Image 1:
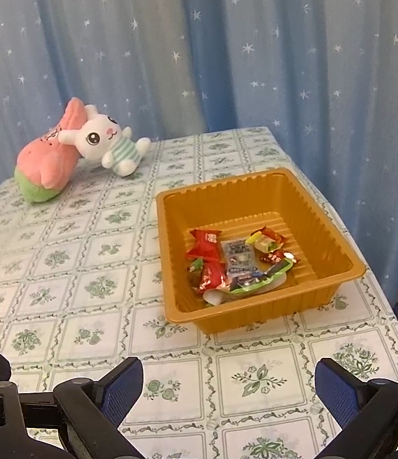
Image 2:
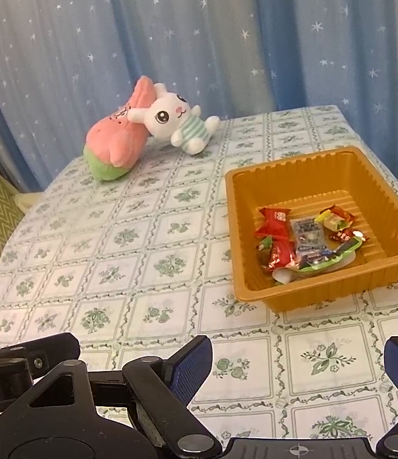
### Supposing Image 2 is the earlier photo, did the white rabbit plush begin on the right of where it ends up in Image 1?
Yes

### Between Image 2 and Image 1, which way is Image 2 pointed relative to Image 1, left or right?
Left

